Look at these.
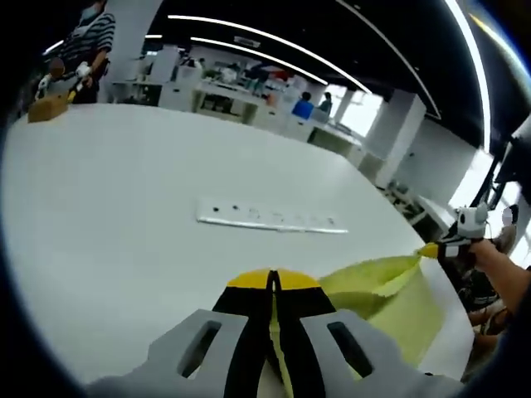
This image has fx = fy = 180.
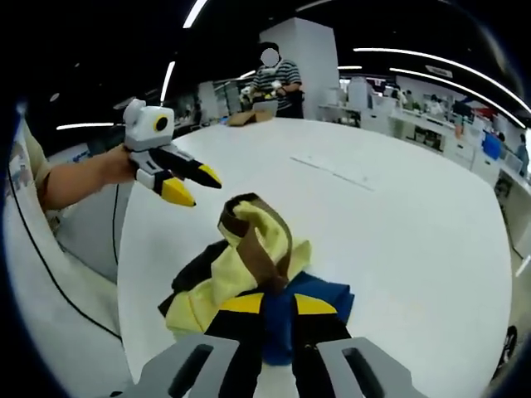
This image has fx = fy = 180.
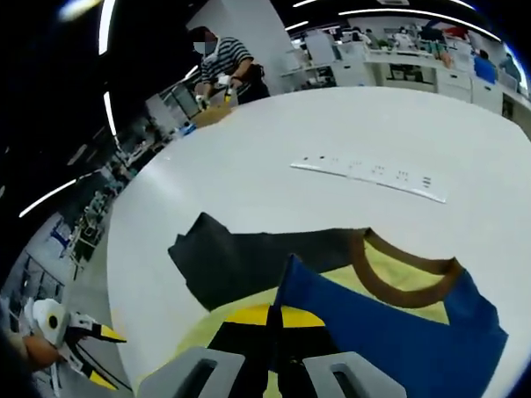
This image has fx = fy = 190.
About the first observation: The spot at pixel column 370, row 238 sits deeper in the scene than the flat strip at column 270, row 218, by 6.2cm.
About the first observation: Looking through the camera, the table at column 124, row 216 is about 17.4cm away.
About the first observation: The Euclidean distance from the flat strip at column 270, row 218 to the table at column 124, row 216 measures 22.6cm.
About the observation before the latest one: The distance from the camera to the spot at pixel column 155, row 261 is 26.3cm.
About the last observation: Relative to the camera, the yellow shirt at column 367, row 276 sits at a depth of 16.2cm.
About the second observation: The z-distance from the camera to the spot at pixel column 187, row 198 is 19.6cm.
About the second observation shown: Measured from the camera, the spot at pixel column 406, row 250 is 21.6cm away.
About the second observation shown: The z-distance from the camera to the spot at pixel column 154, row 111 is 17.5cm.
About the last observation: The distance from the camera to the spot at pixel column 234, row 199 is 37.2cm.
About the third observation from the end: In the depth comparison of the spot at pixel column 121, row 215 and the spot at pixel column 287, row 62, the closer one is the spot at pixel column 121, row 215.
